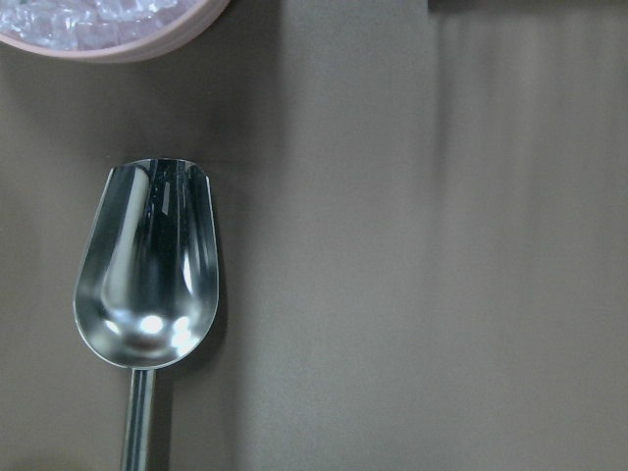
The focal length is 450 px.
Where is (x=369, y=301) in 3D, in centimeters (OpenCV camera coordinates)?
(4.1, 5.2, 34.6)

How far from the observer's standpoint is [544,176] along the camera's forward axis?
0.339 m

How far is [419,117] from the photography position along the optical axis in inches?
13.22

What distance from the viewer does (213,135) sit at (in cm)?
33.6

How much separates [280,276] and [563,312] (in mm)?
218

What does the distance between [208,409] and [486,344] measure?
22.0 cm

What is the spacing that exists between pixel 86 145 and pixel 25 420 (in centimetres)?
21.9

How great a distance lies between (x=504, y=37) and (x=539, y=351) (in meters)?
0.237

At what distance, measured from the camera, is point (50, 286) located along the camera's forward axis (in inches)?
13.54

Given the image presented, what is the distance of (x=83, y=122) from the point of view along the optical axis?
1.099 feet

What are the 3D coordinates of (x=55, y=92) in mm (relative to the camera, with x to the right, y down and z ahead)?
(-191, -104, 333)

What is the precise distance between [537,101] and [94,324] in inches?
13.85

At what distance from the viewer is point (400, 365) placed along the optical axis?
13.74 inches

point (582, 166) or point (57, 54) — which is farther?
point (582, 166)

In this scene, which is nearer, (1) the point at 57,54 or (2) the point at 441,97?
(1) the point at 57,54

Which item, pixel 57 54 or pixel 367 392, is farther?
pixel 367 392

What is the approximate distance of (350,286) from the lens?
1.131 feet

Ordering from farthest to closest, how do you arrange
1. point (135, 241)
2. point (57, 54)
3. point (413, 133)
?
point (413, 133)
point (135, 241)
point (57, 54)

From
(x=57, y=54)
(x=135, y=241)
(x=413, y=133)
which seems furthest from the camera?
(x=413, y=133)

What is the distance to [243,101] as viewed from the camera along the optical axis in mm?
335

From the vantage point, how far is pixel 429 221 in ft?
1.120

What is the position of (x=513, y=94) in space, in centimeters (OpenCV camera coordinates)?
(14.6, -10.3, 33.5)

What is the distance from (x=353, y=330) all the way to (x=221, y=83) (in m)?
0.209
